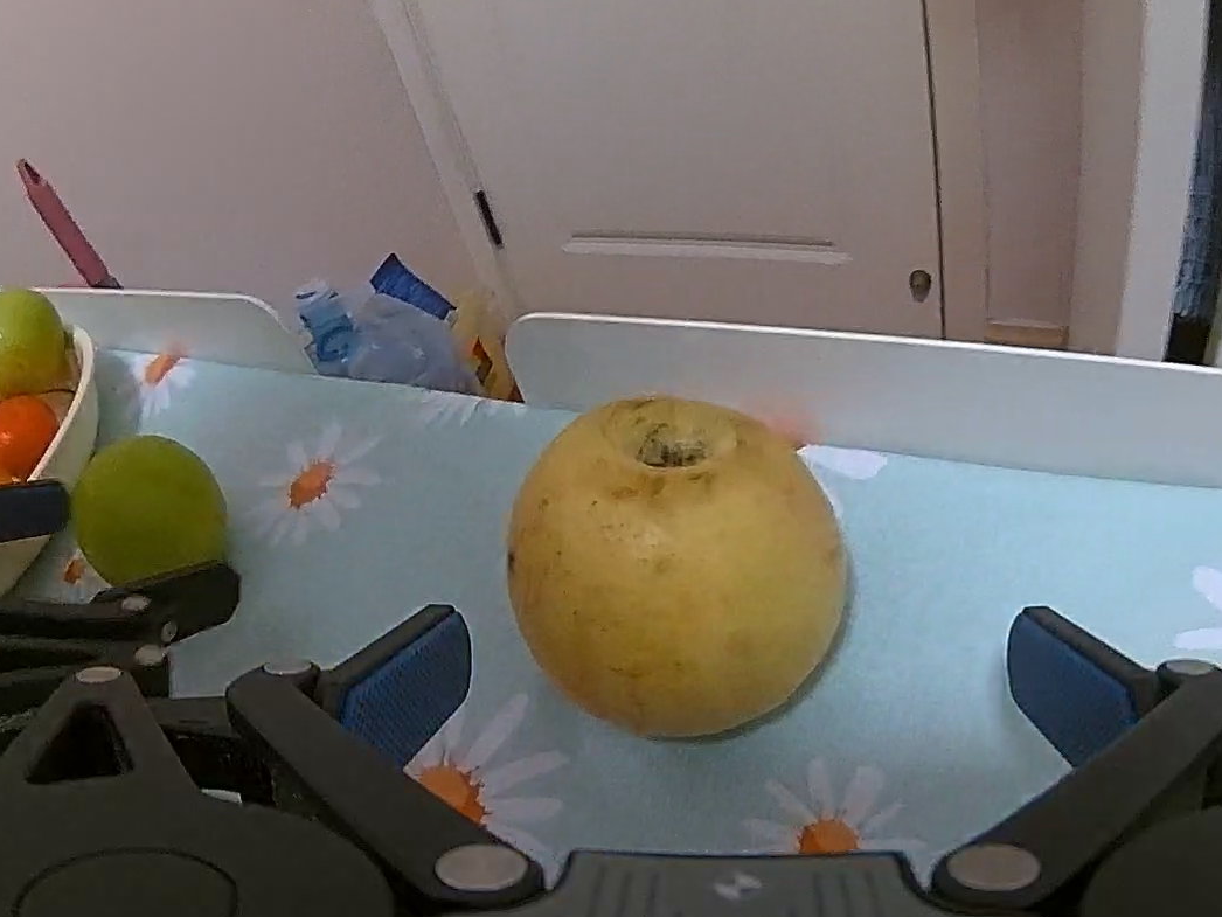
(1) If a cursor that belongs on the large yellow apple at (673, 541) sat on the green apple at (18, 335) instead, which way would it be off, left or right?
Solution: left
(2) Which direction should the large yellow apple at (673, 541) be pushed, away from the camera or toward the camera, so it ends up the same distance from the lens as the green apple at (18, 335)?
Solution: away from the camera
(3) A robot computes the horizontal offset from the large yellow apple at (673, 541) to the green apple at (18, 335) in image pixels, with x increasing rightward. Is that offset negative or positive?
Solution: negative
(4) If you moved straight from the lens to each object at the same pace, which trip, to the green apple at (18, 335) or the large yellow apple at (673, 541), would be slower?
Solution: the green apple
